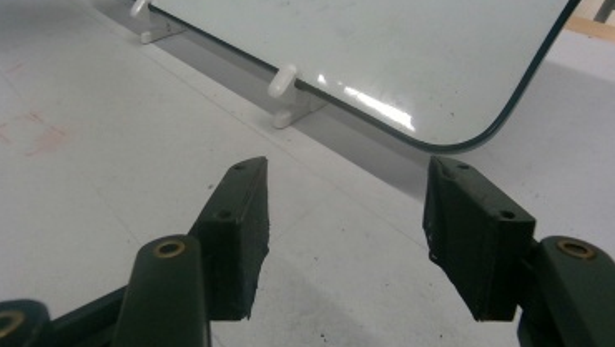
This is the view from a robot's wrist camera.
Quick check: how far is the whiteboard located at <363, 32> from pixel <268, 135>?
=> About 8.4 centimetres.
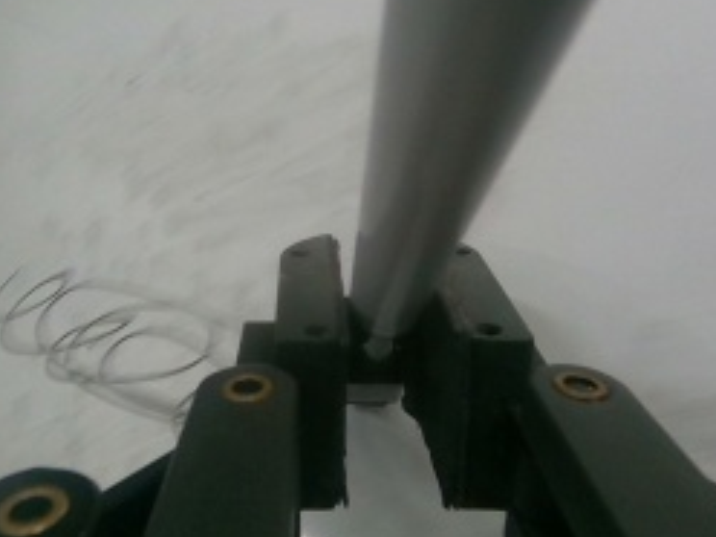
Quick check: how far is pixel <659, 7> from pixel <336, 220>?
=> About 7.9 centimetres.
